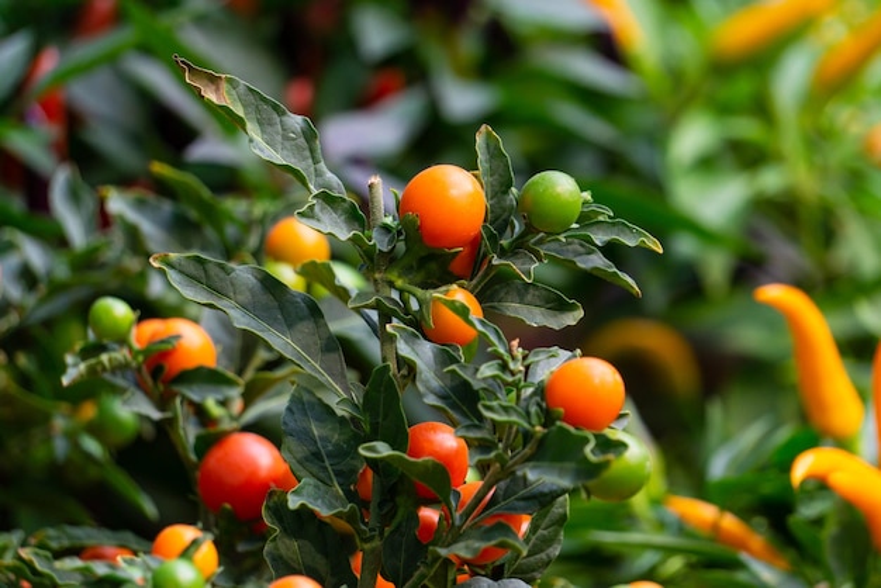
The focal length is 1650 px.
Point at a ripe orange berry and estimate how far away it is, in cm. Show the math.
Pixel: (445, 206)
Edges: (415, 175), (474, 235)
Apparent size = √((474 − 415)² + (235 − 175)²) = 84 px
Real size ≈ 1.5 cm
Depth = focal length × real size ÷ apparent size = 1650 × 1.5 ÷ 84 = 29.5 cm
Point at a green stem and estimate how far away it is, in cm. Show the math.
Pixel: (382, 277)
Edges: (373, 176), (398, 387)
Apparent size = √((398 − 373)² + (387 − 176)²) = 212 px
Real size ≈ 4.0 cm
Depth = focal length × real size ÷ apparent size = 1650 × 4.0 ÷ 212 = 31.1 cm
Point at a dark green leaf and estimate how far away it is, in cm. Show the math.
Pixel: (262, 311)
Edges: (156, 255), (345, 366)
Apparent size = √((345 − 156)² + (366 − 255)²) = 219 px
Real size ≈ 4.2 cm
Depth = focal length × real size ÷ apparent size = 1650 × 4.2 ÷ 219 = 31.6 cm
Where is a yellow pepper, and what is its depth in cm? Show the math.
Pixel: (816, 363)
Edges: (781, 284), (849, 436)
Apparent size = √((849 − 781)² + (436 − 284)²) = 167 px
Real size ≈ 4.5 cm
Depth = focal length × real size ÷ apparent size = 1650 × 4.5 ÷ 167 = 44.5 cm
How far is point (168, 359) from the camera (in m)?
0.349
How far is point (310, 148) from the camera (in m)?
0.316
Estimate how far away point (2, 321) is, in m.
0.455
